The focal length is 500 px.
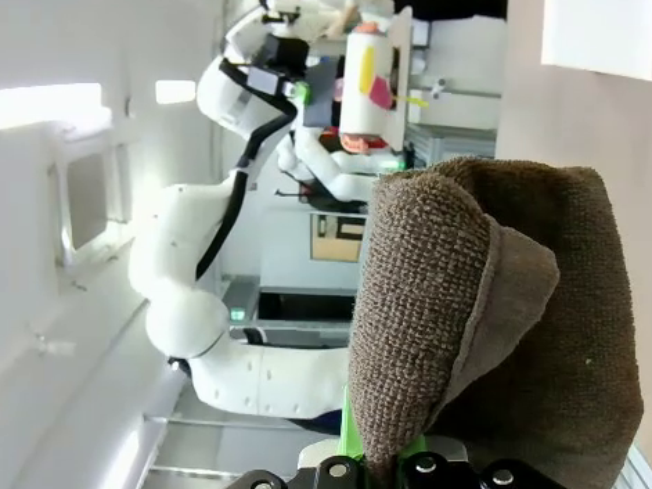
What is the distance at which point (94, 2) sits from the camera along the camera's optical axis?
2631 mm

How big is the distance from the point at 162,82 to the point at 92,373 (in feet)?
7.773

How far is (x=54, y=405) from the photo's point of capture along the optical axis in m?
2.412

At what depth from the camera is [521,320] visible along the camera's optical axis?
0.109 metres

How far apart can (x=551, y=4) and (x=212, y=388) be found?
2.261 ft

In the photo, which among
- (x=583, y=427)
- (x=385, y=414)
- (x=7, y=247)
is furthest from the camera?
(x=7, y=247)

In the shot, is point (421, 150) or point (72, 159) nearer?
point (421, 150)

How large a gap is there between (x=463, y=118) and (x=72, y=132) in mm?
2235

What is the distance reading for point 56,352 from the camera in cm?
238.2

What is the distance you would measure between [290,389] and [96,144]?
2.696 meters

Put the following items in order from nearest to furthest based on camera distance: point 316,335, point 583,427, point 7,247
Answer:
point 583,427, point 7,247, point 316,335

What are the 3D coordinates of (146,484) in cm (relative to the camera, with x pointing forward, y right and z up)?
(348.7, -143.9, -185.3)

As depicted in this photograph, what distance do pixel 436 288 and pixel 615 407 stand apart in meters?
0.076

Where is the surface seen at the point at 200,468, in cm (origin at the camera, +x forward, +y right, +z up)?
(361.7, -101.0, -174.1)

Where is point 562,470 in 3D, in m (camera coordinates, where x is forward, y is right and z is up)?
(0.128, 0.070, -0.067)

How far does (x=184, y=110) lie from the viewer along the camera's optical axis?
4533 millimetres

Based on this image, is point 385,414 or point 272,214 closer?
point 385,414

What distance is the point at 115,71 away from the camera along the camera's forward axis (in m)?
3.068

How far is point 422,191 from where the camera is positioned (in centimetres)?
10.4

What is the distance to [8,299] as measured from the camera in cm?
207.2

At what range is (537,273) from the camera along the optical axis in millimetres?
106

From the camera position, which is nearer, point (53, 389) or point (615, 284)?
point (615, 284)

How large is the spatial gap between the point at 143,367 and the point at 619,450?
3.981 meters
